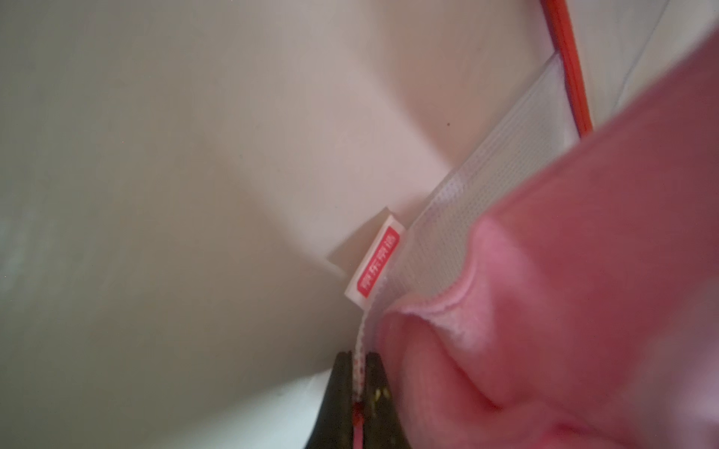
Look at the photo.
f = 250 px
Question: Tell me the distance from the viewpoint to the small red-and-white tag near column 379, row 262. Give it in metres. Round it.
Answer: 0.09 m

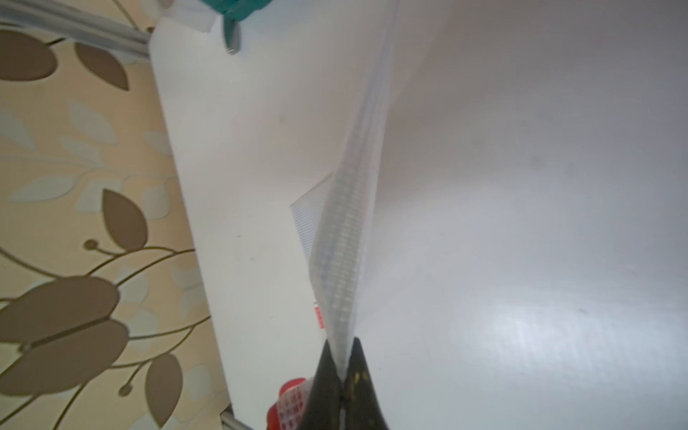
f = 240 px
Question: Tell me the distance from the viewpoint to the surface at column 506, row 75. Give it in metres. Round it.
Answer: 0.15 m

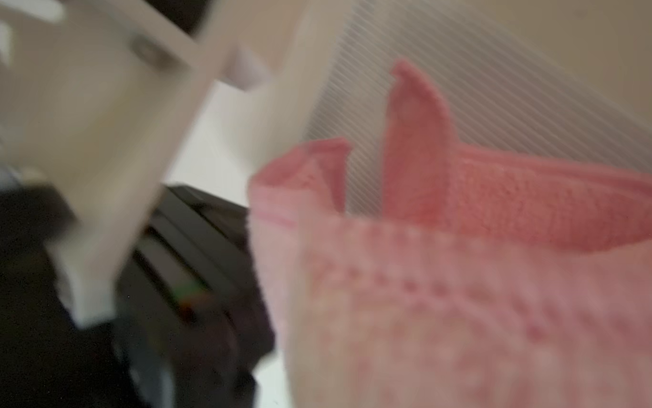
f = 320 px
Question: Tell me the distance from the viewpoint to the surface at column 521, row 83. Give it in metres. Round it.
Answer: 0.10 m

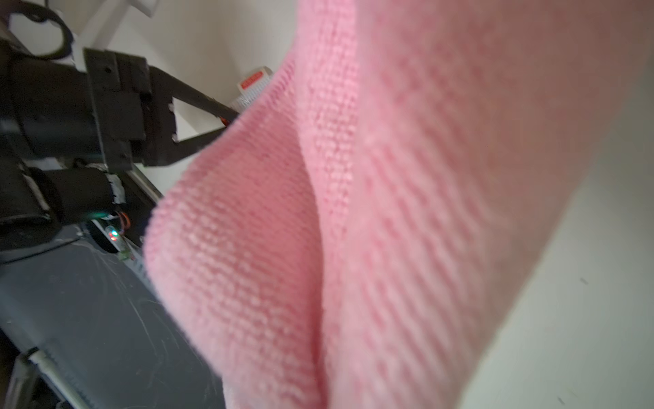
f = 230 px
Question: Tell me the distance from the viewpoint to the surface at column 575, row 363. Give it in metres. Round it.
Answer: 0.20 m

